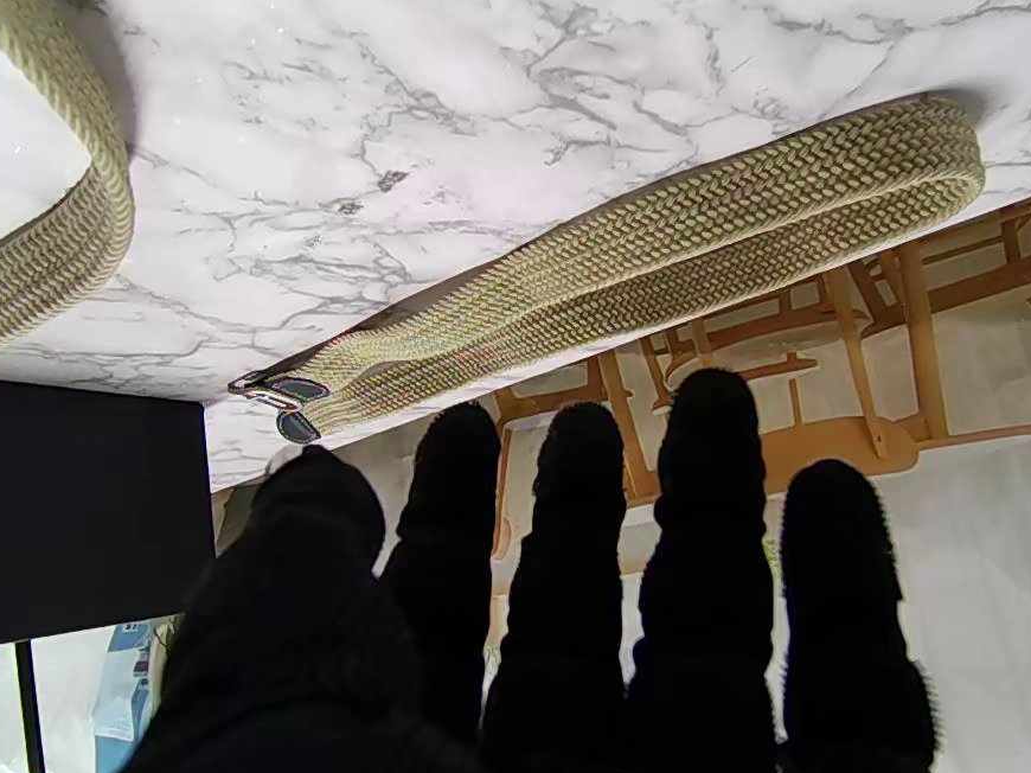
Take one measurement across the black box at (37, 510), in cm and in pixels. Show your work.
Physical size ≈ 14.3 cm
Endpoints: (30, 385), (45, 635)
Apparent size = √((45 − 30)² + (635 − 385)²) = 250 px
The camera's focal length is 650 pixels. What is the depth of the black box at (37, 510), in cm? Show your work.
Depth = focal length × physical size / apparent size = 650 × 14.3 / 250 = 37.2 cm
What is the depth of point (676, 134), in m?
0.249
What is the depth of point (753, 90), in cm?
23.1
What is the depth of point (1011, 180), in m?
0.335
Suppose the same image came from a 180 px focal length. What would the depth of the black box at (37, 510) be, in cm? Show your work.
Depth = focal length × physical size / apparent size = 180 × 14.3 / 250 = 10.3 cm
